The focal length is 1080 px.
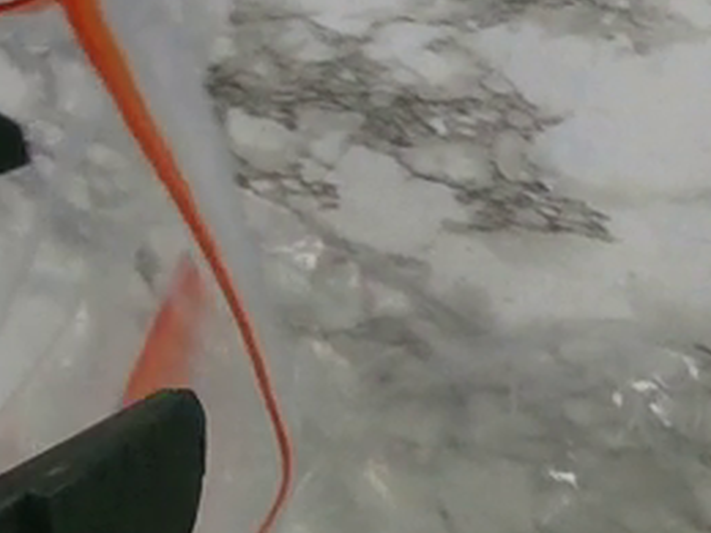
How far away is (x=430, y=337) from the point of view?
46.1 cm

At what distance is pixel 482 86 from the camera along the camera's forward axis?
46.8 centimetres

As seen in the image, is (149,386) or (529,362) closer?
(529,362)

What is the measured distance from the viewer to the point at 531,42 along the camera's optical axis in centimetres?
46.3

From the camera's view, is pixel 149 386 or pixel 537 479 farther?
pixel 149 386

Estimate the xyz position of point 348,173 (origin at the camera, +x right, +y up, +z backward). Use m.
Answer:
(-0.002, 0.041, -0.484)

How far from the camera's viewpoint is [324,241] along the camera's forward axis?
48.3 centimetres

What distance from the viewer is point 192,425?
0.500 ft

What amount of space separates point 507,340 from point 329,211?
0.323 ft

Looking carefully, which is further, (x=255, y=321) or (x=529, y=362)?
(x=255, y=321)

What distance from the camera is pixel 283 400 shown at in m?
0.480

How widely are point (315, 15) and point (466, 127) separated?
0.089 metres

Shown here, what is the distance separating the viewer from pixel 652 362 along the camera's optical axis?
428mm

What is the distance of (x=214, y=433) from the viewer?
1.604 feet

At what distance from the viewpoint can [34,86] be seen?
543mm

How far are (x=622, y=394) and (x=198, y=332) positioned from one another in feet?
0.623

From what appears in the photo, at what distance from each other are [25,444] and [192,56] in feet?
0.626

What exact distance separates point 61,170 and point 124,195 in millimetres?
35

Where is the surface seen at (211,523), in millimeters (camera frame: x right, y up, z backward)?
(-60, -111, -483)

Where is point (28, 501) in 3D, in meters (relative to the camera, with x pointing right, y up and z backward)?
(-0.030, -0.022, -0.109)

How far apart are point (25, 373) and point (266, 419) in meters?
0.119
